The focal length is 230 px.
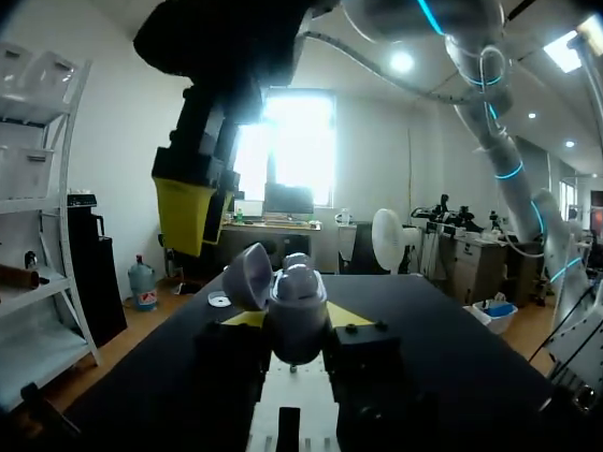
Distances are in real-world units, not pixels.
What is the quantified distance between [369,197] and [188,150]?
2899mm

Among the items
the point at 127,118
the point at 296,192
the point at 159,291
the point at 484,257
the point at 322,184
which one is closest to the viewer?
the point at 484,257

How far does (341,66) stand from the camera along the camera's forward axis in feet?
6.593

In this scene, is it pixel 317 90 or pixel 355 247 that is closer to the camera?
pixel 355 247

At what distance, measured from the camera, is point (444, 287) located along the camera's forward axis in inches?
72.60

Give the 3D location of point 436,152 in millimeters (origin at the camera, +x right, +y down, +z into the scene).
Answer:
(1804, -952, 2502)

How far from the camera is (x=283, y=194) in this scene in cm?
260.9

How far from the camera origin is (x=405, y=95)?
7.878ft

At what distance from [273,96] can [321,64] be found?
0.918m

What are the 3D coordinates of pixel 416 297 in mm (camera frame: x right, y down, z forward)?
(309, 195, 531)

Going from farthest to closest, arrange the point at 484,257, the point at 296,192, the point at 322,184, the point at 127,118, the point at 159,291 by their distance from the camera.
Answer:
the point at 322,184, the point at 296,192, the point at 159,291, the point at 127,118, the point at 484,257

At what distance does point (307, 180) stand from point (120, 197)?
2.179 meters

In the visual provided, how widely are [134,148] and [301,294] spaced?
238.9 centimetres

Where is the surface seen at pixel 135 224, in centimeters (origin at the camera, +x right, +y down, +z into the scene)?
(-164.6, 0.3, 181.7)

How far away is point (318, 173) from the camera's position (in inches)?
111.35

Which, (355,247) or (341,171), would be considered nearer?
(355,247)

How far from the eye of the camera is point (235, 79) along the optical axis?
0.083m

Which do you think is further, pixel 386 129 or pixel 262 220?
pixel 386 129

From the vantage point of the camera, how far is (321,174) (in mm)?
2826

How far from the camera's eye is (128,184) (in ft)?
5.436

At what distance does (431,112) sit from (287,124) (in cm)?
202.0

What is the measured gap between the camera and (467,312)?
412 mm

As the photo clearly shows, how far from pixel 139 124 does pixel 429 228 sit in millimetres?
3206
